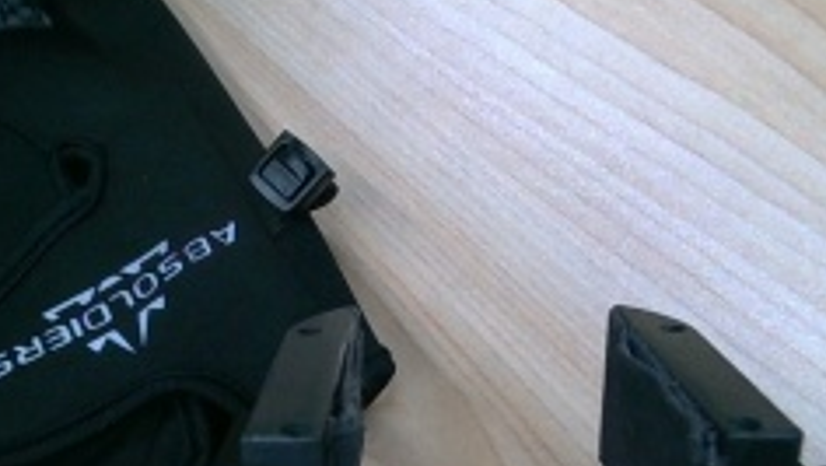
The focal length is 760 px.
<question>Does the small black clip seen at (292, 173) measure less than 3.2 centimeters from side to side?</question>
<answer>yes</answer>
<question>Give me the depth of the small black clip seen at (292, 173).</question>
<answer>The depth is 148 millimeters.</answer>
